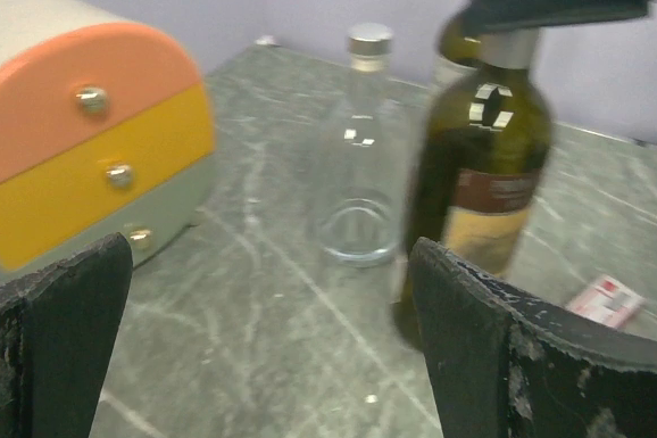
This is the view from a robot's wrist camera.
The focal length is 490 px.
Where is the bottle at (489, 121) left-right relative to the gripper fingers, and how far?
(a) right by 4 inches (b) left by 4 inches
Answer: a
Say the depth of the bottle at (489, 121).
(a) 16 inches (b) 7 inches (c) 10 inches
Answer: c
